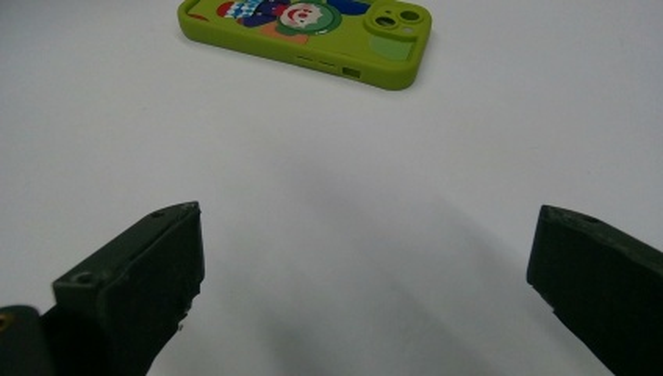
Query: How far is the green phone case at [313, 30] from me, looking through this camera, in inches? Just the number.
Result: 8.0
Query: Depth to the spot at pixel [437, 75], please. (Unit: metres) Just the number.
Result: 0.200
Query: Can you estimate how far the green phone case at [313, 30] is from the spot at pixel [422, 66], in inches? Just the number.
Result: 2.7
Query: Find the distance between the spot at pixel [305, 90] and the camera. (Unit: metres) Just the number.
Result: 0.191
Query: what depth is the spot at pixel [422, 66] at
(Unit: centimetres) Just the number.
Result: 20.5
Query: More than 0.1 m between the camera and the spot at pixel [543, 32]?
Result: yes
